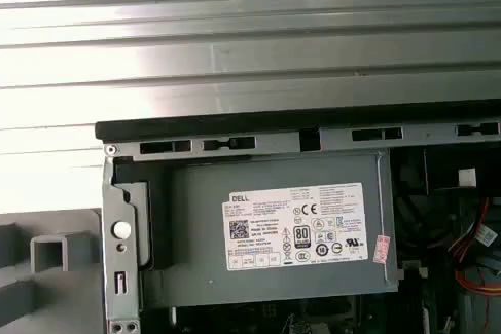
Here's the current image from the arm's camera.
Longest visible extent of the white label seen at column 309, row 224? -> 3.1 in
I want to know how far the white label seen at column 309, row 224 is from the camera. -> 8.9 in
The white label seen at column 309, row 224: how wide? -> 1.7 in
